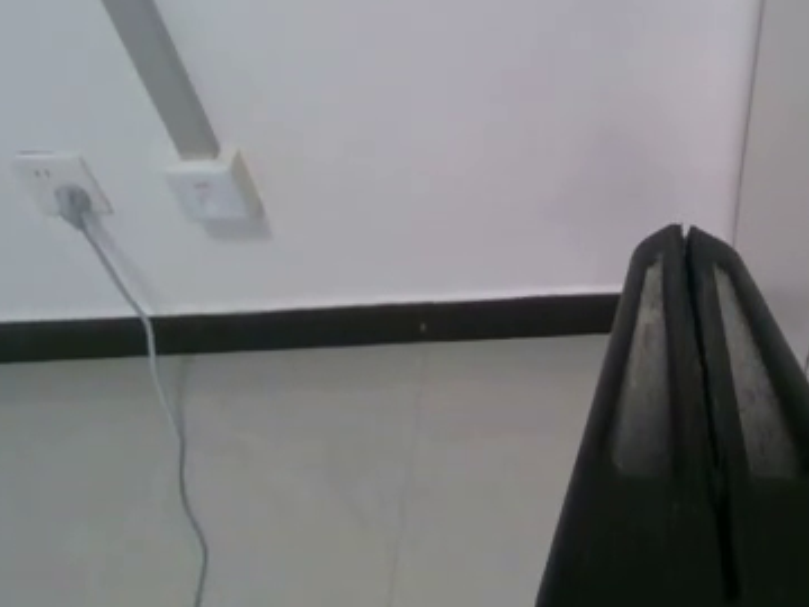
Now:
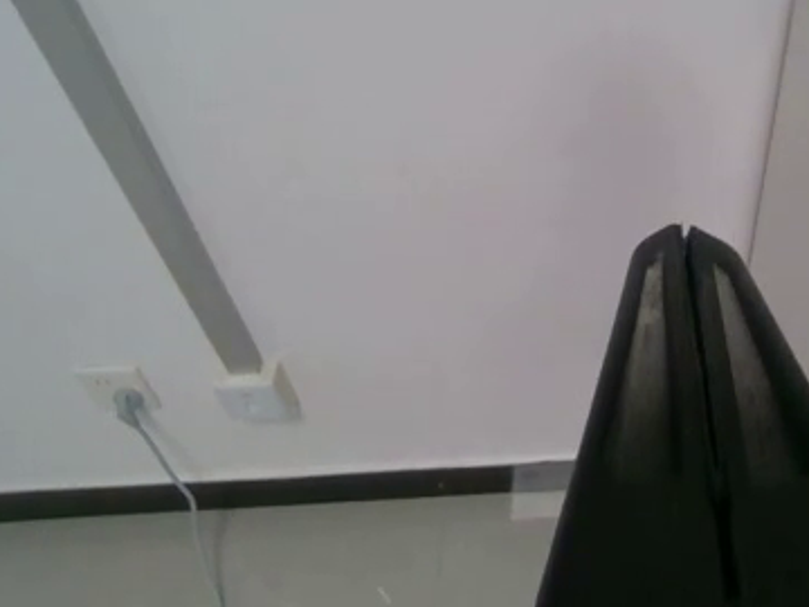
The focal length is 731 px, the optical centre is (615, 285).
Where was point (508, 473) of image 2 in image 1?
[498, 311]
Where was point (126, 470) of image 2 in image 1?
[80, 301]
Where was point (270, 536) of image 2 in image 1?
[237, 381]
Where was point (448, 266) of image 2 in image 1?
[421, 11]
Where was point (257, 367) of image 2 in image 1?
[213, 152]
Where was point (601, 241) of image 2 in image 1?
out of view
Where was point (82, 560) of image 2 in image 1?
[30, 406]
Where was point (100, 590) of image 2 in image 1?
[48, 434]
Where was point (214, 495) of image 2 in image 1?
[177, 335]
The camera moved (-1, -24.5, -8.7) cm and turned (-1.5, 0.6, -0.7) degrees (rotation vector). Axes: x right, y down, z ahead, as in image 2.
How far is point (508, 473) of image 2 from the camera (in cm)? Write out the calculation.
Same point in image 1: (498, 311)
Lens distortion: small
Corrected for the turn = (498, 311) rotated by (1.5, -0.6, 0.7) degrees = (490, 290)
Disparity in y = 290 - 473 = -183 px
Pixels from centre = 290 - 285 = 5 px
Depth = (focal length * move down - pixels from centre * move ahead) / disparity = (731 * (-24.5) - 5 * (-8.7)) / (-183) = (-17909.5 - (-43.5)) / (-183) = -17866 / (-183) = 97.6 cm
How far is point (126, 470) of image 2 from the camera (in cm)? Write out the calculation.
Same point in image 1: (80, 301)
Lens distortion: small
Corrected for the turn = (80, 301) rotated by (1.5, -0.6, 0.7) degrees = (68, 275)
Disparity in y = 275 - 470 = -195 px
Pixels from centre = 275 - 285 = -10 px
Depth = (focal length * move down - pixels from centre * move ahead) / disparity = (731 * (-24.5) - (-10) * (-8.7)) / (-195) = (-17909.5 - 87) / (-195) = -17996.5 / (-195) = 92.3 cm
